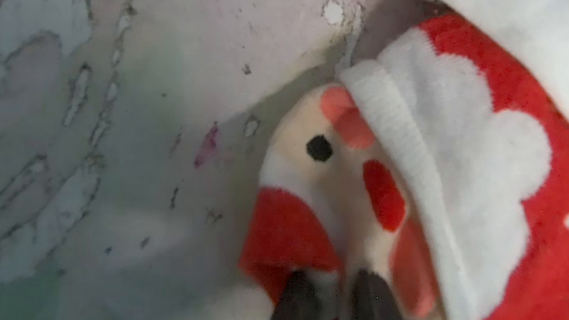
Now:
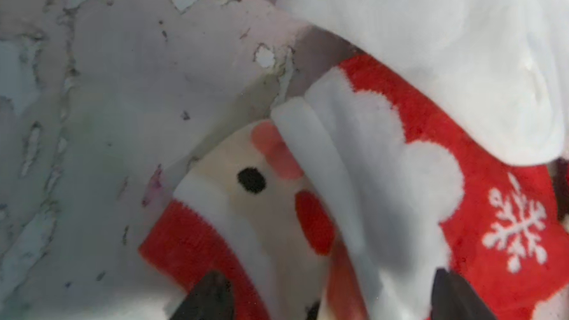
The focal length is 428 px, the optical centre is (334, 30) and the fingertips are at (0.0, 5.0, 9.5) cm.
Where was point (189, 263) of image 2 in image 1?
[253, 236]
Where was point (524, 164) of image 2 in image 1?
out of view
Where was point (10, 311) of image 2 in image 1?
[42, 276]
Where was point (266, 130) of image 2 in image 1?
[336, 93]
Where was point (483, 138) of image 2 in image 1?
out of view
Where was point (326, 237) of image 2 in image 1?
[395, 212]
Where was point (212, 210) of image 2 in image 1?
[276, 180]
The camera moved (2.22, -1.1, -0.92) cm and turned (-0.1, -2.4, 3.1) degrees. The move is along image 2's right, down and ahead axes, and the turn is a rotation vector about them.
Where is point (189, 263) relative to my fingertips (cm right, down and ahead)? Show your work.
Same point in image 1: (253, 236)
Lens distortion: small
Corrected for the turn = (253, 236) rotated by (0.1, 2.4, -3.1) degrees = (283, 237)
Disparity in x = 283 - 189 = 94 px
Pixels from centre = 283 - 334 = -51 px
Depth = (focal length * move right - pixels from centre * move ahead) / disparity = (428 * 2.22 - (-51) * (-0.92)) / 94 = (950.16 - 46.92) / 94 = 903.24 / 94 = 9.6 cm
Right of the camera: about -3.2 cm
Down from the camera: about 4.9 cm
From the fingertips = (right, down, depth) - fingertips = (-3.2, 4.9, 9.6) - (0.0, 5.0, 9.5) = (-3.2, -0.1, 0.1) cm
Between the fingers? maybe
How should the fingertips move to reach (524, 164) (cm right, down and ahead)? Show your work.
Same point in image 1: out of view, so can't triangulate
Depth: about 11.0 cm
Right of the camera: about 4.9 cm
Down from the camera: about 3.2 cm
From the fingertips = (right, down, depth) - fingertips = (4.9, 3.2, 11.0) - (0.0, 5.0, 9.5) = (4.9, -1.8, 1.5) cm
Between the fingers? no
